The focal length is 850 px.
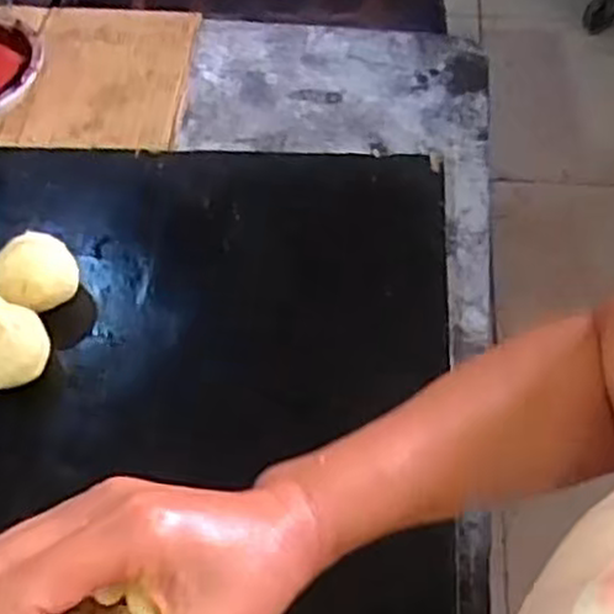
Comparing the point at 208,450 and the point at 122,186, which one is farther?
the point at 122,186

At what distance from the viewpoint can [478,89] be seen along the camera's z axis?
3.406 ft

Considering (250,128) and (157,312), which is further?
(250,128)

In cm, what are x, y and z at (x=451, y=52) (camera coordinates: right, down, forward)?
(18.9, -33.1, 108.4)

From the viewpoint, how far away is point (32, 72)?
992 millimetres

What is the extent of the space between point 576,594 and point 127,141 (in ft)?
2.58

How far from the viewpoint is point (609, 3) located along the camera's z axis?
7.128 ft

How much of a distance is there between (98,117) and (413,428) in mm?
747

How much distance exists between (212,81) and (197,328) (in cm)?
37.7

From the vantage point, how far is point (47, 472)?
0.82m

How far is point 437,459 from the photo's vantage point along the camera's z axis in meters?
0.38

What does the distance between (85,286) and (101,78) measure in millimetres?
320

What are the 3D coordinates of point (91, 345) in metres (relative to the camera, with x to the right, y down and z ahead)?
(-0.202, 0.036, 0.822)

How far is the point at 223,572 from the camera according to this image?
1.022ft

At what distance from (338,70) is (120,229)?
0.35 m

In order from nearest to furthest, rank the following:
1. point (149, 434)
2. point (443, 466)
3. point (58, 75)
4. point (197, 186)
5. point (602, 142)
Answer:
point (443, 466)
point (149, 434)
point (197, 186)
point (58, 75)
point (602, 142)

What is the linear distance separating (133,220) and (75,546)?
64.6 centimetres

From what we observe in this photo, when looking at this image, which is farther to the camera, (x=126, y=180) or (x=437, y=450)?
(x=126, y=180)

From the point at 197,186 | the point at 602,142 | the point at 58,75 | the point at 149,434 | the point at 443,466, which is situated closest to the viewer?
the point at 443,466

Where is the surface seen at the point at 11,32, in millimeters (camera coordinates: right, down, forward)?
(-350, -328, 1040)

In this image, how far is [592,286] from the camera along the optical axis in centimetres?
202.4

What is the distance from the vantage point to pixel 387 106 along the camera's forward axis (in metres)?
1.03

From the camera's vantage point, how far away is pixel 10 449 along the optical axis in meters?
0.81
